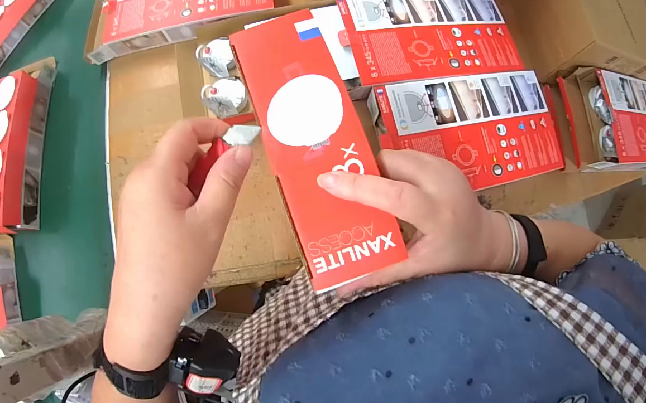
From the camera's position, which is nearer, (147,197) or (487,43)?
(147,197)

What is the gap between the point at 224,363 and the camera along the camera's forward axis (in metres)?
0.203

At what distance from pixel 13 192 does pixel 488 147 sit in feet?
2.716

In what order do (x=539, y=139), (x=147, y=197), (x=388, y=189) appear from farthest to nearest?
(x=539, y=139) → (x=388, y=189) → (x=147, y=197)

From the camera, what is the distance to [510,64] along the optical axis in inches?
19.75

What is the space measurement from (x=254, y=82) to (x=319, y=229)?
10.4cm

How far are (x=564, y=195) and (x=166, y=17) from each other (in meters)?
0.812

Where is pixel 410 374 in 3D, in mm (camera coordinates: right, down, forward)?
(50, 97, 170)

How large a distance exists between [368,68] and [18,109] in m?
0.651

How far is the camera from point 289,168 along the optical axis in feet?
0.683

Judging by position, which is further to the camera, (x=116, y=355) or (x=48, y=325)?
(x=48, y=325)

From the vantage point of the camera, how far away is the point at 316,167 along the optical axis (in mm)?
208

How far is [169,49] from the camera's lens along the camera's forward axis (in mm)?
503

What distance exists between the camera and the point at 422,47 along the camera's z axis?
0.498 meters

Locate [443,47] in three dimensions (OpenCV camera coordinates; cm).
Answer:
(20.5, -25.0, 50.0)

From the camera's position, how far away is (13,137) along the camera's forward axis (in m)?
0.438

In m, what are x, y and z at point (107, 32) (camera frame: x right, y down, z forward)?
(-0.381, -0.299, 0.466)

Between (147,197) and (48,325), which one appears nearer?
(147,197)

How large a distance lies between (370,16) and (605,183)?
609 mm

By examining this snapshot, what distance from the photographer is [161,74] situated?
1.656 feet

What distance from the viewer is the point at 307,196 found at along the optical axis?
0.208 metres

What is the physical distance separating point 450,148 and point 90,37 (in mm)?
686

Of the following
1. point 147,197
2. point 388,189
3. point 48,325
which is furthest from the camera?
point 48,325
